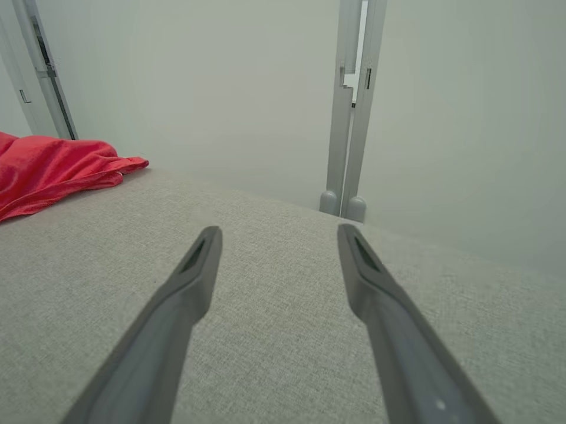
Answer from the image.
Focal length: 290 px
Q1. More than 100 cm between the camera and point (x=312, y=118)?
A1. No.

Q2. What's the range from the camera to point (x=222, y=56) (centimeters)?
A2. That's 66 cm.

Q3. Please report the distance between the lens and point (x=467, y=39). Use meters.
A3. Around 0.46 m.

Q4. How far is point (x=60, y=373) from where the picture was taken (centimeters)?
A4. The depth is 17 cm.

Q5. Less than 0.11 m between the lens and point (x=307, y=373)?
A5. No.

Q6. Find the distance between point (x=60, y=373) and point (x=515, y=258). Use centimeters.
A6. Estimated: 71 cm.

